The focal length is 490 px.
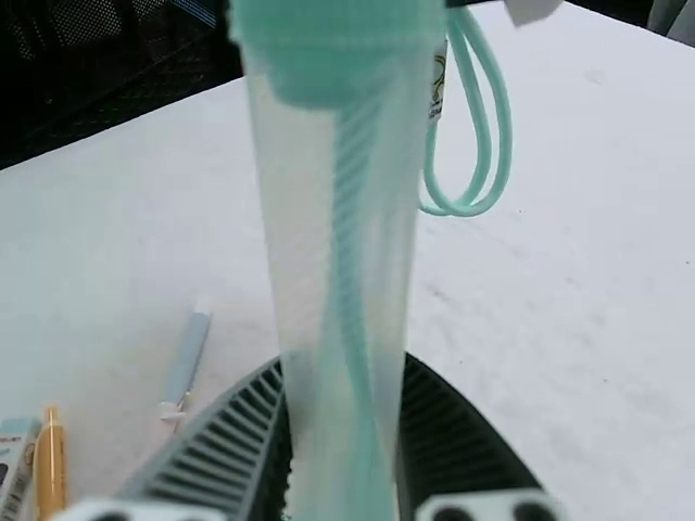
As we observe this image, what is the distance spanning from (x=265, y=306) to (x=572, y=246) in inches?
8.03

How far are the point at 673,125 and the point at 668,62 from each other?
0.086 m

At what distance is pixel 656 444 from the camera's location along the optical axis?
0.247 m

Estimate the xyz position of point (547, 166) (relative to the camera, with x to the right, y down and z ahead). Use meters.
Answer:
(0.149, -0.078, 0.365)

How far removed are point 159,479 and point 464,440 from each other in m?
0.057

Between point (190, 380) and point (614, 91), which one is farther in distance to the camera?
point (614, 91)

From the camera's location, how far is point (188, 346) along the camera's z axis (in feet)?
0.987

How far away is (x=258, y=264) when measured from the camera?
0.336 metres

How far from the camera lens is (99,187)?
1.312 ft

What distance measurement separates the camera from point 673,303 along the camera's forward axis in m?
0.290

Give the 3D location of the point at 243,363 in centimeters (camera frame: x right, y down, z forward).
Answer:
(-6.1, 5.4, 29.0)

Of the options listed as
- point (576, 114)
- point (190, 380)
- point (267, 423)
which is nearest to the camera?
point (267, 423)

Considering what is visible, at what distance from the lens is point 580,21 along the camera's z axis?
0.475 meters

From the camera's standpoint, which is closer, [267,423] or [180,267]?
[267,423]

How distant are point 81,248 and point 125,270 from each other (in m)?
0.047

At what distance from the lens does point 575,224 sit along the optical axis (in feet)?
1.092

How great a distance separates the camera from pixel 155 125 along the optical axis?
440 millimetres

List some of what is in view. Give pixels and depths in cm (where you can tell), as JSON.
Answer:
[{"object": "pouch", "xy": [337, 217]}, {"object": "pale blue stick", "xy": [187, 358], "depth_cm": 29.6}, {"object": "mint-green zip", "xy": [353, 271]}]
